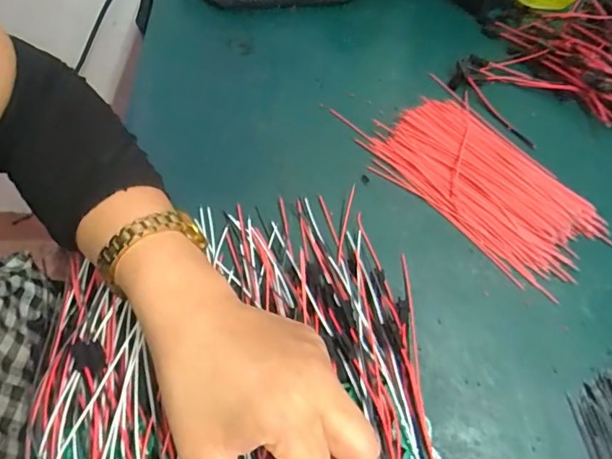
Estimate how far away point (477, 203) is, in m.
0.361
